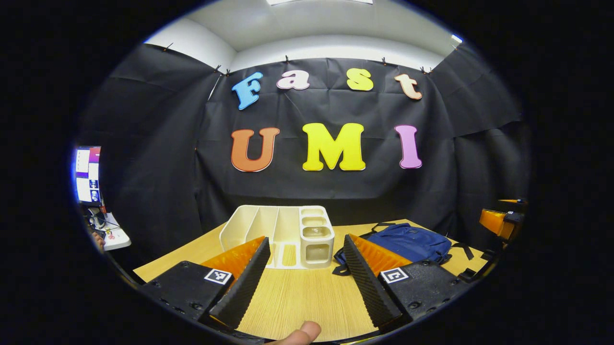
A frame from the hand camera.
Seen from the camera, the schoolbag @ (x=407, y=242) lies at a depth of 39 cm.
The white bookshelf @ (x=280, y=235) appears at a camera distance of 57 cm.
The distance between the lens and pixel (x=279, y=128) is 85 cm.
